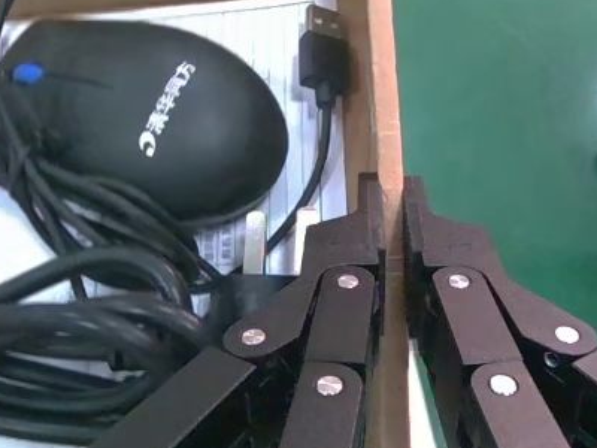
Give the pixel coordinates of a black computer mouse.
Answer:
(142, 117)

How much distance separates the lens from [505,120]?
1.117 metres

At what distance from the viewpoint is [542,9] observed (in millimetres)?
1203

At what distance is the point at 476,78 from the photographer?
3.771 feet

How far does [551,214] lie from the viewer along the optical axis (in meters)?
1.052

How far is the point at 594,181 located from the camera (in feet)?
3.515

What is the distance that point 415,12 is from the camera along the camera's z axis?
1.199 metres

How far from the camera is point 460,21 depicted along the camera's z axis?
119.2 cm

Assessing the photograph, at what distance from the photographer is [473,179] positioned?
1.079m
